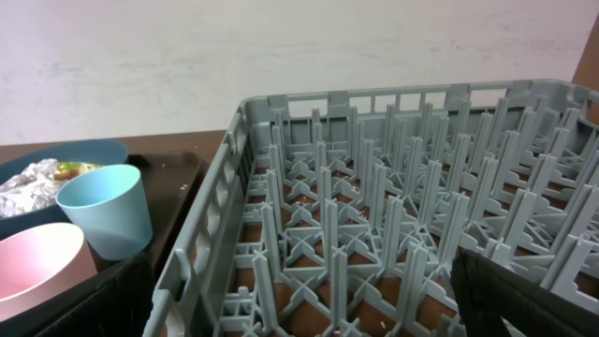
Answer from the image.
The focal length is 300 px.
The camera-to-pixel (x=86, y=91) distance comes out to 22.6 inches.
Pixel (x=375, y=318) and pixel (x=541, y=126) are 16.3 inches apart.
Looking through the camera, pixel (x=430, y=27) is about 20.9 inches away.
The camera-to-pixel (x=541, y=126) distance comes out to 18.0 inches.
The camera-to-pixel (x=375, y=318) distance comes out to 9.7 inches.
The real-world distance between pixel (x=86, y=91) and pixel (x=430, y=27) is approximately 25.4 inches.
